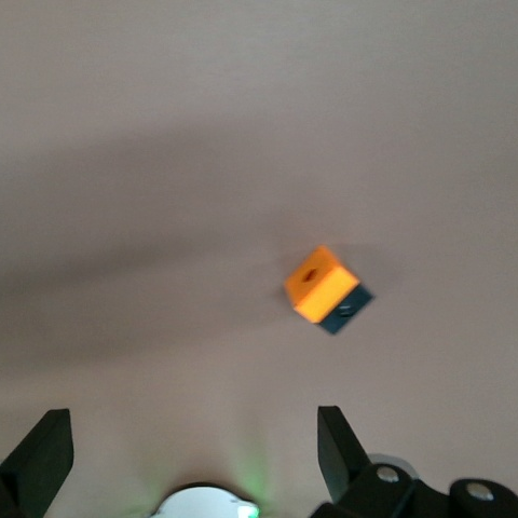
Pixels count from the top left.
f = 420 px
what's the forward distance to the orange block at (317,286) from the fingertips along the tool axis 329 mm
What left-right shift would put the TCP in line with the orange block at (317,286)? right by 126 mm
